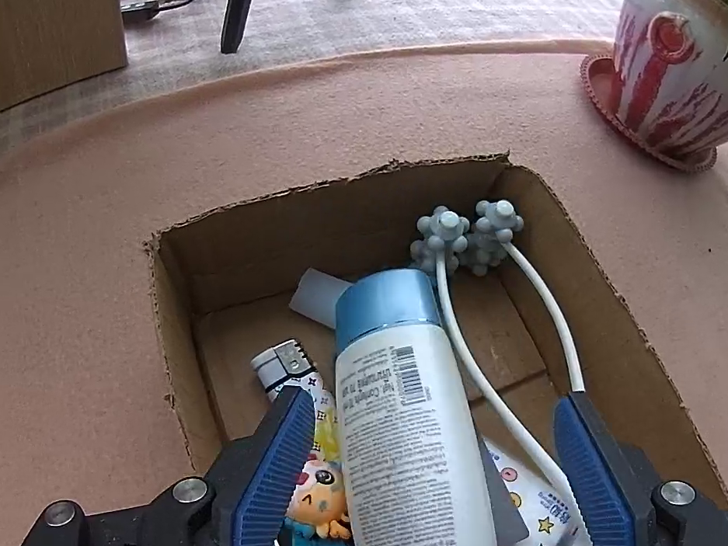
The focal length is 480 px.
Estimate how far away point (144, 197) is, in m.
0.222
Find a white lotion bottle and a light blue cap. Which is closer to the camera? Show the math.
White lotion bottle: pixel (416, 487), depth: about 13.9 cm
Light blue cap: pixel (391, 297), depth: about 18.3 cm
Comparison: 13.9 < 18.3
Answer: white lotion bottle
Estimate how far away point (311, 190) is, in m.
0.175
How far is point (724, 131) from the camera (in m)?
0.312
